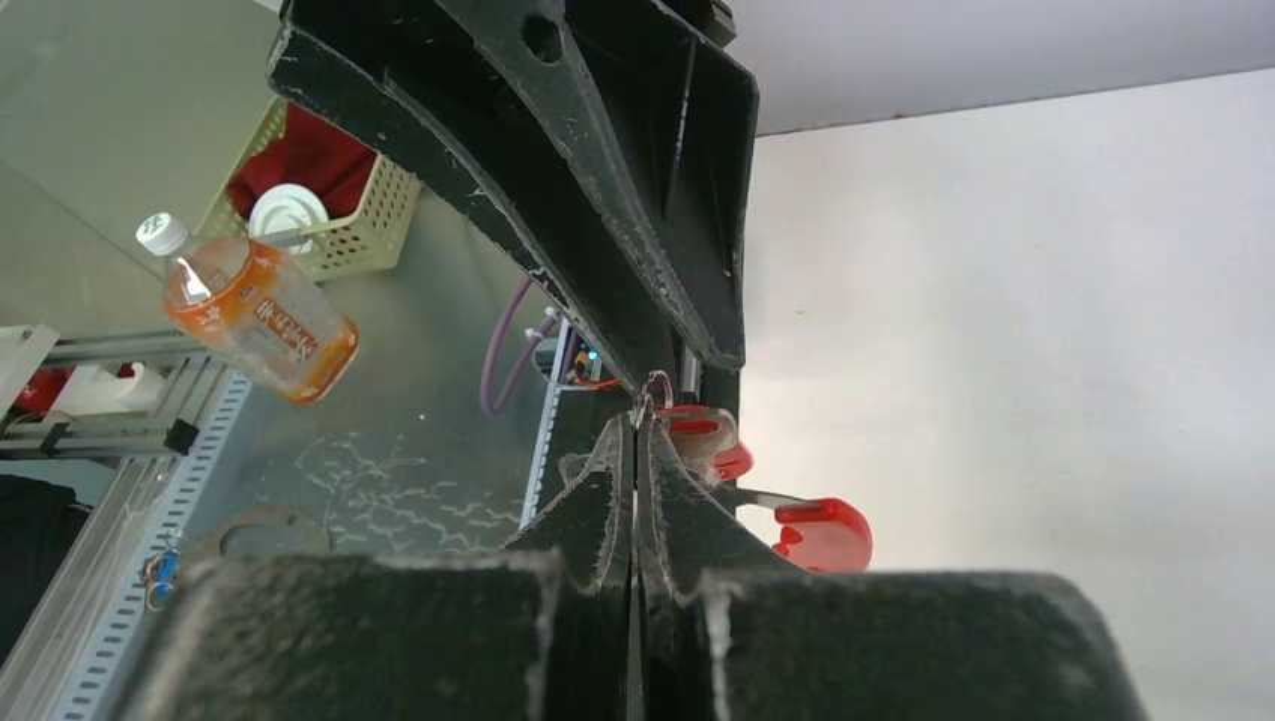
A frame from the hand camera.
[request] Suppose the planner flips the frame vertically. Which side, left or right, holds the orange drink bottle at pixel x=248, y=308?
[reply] left
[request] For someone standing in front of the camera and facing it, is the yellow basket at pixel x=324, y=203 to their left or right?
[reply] right
